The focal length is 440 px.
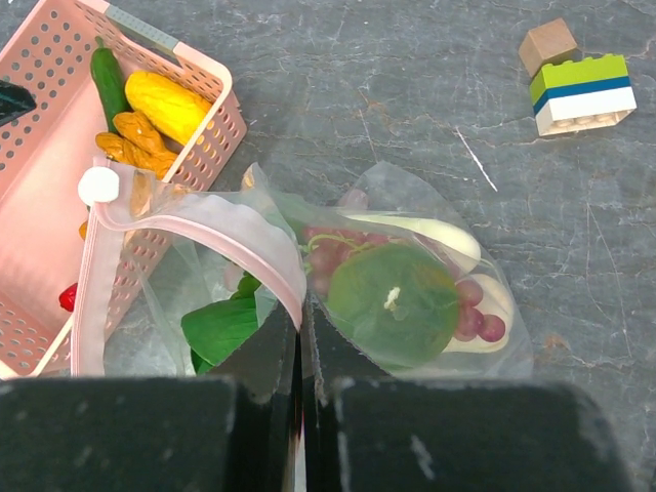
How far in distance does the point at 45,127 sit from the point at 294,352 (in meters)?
0.465

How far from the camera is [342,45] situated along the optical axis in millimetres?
433

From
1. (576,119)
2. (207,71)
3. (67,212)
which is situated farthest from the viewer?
(67,212)

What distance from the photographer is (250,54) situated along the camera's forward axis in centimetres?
44.2

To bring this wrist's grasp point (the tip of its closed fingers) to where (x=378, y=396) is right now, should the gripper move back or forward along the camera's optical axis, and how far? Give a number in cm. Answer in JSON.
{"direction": "back", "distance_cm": 11.6}

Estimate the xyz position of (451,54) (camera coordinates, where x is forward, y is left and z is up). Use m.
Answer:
(0.420, -0.115, 0.179)

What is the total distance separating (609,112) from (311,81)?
25.6cm

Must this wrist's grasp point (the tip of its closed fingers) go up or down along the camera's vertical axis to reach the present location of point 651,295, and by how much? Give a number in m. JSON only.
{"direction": "down", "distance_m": 0.023}

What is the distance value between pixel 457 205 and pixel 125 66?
0.360 meters

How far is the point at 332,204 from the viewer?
406 millimetres

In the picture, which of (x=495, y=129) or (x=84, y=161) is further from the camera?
(x=84, y=161)

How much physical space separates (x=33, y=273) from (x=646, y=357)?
0.547 meters

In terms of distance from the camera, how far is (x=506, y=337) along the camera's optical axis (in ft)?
1.164

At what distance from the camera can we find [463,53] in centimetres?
42.0

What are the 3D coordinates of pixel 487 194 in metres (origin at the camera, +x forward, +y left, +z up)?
(0.394, -0.138, 0.045)

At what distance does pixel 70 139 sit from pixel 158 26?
152mm

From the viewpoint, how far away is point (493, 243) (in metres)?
0.386

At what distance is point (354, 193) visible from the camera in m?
0.402

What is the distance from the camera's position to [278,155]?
419 millimetres

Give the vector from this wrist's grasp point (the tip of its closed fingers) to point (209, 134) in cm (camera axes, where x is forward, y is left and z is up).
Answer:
(20.8, 8.7, 10.8)

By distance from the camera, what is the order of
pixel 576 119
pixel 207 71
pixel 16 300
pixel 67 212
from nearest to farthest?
pixel 207 71 < pixel 576 119 < pixel 16 300 < pixel 67 212

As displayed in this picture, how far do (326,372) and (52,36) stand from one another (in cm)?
46.5

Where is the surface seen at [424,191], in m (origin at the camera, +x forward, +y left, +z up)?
(0.399, -0.085, 0.049)

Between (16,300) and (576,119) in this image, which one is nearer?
(576,119)

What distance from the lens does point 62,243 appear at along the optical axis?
421 millimetres

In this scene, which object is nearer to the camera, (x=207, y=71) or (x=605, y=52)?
(x=207, y=71)

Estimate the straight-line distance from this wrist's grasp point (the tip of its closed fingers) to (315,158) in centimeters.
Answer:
28.4
